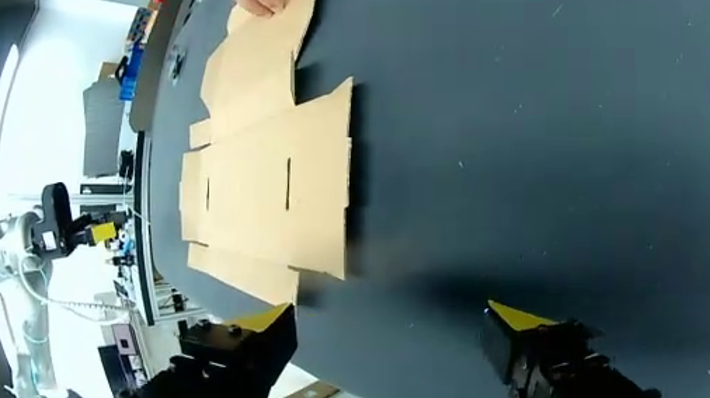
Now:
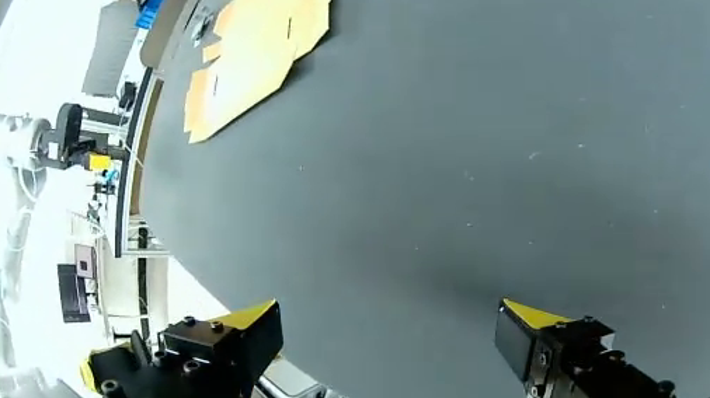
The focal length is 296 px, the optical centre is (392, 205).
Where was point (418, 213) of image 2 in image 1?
[451, 121]
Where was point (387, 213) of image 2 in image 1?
[411, 138]
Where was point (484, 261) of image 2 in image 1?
[560, 149]
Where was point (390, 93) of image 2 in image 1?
[376, 15]
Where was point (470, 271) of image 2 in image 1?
[546, 169]
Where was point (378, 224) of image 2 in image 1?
[403, 157]
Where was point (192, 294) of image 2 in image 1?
hidden
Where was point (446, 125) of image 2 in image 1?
[450, 16]
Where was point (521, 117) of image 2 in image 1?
out of view
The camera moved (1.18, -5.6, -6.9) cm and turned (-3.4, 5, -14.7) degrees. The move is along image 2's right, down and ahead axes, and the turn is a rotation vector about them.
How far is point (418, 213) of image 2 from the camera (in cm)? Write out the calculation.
In image 1: (451, 121)
Lens distortion: small
With the camera's turn undone = (451, 121) rotated by (3.4, -5, 14.7) degrees = (447, 118)
Parallax in y = 118 - 213 = -95 px
Pixels from centre = 118 - 205 = -87 px
Depth = (focal length * move down - pixels from centre * move ahead) / parallax = (296 * (-5.6) - (-87) * (-6.9)) / (-95) = (-1657.6 - 600.3) / (-95) = -2257.9 / (-95) = 23.8 cm
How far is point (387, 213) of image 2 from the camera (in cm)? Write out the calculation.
In image 1: (411, 138)
Lens distortion: small
With the camera's turn undone = (411, 138) rotated by (3.4, -5, 14.7) degrees = (404, 124)
Parallax in y = 124 - 213 = -89 px
Pixels from centre = 124 - 205 = -81 px
Depth = (focal length * move down - pixels from centre * move ahead) / parallax = (296 * (-5.6) - (-81) * (-6.9)) / (-89) = (-1657.6 - 558.9) / (-89) = -2216.5 / (-89) = 24.9 cm
